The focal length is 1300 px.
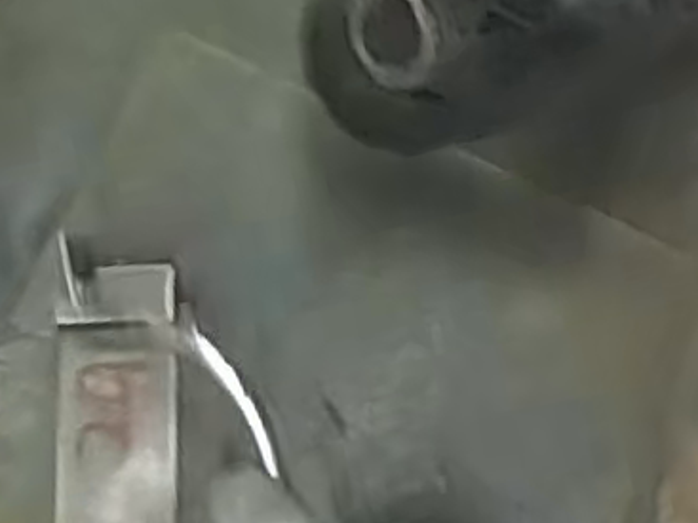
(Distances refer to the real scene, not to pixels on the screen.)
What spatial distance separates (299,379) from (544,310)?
0.281 feet

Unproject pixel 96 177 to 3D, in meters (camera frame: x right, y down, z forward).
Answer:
(-0.090, -0.030, 0.458)

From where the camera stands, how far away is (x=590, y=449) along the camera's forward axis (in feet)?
1.419

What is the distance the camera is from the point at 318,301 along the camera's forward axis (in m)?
0.439

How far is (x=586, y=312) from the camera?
0.436 metres

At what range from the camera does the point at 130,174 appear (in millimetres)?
458

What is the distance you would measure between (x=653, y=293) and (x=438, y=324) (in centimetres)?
7.3

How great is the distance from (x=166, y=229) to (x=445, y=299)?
3.95 inches

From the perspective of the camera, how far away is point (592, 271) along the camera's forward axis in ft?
1.438

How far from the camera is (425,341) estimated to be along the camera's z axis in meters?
0.438

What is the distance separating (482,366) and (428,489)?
45 millimetres

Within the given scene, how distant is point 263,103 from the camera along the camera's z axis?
46.0 cm

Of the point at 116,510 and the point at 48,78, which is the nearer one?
the point at 116,510

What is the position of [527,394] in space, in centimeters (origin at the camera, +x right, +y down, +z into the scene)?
(6.0, 4.4, 43.3)

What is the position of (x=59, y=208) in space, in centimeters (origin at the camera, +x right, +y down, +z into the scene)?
(-10.2, -1.9, 45.6)

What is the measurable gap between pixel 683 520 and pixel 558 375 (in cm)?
6.3

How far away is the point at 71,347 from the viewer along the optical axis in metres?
0.433

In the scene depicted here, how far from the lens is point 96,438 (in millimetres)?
429

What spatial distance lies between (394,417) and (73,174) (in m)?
0.142
